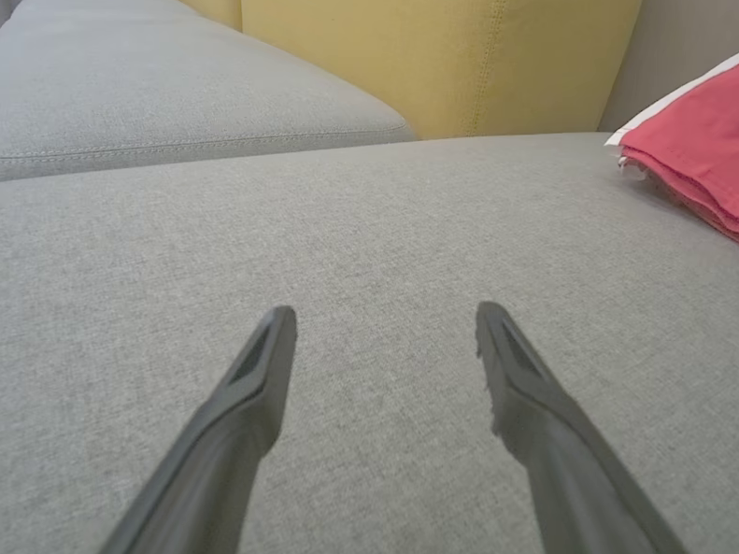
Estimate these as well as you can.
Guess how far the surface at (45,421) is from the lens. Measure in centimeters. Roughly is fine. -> 14 cm
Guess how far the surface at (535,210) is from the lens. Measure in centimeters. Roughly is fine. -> 30 cm
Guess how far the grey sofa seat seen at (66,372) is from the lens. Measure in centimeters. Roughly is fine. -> 15 cm
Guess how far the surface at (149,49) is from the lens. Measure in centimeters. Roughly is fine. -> 70 cm
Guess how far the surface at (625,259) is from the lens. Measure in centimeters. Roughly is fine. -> 26 cm
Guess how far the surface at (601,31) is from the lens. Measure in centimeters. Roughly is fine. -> 64 cm
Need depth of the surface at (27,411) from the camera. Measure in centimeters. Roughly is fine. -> 14 cm
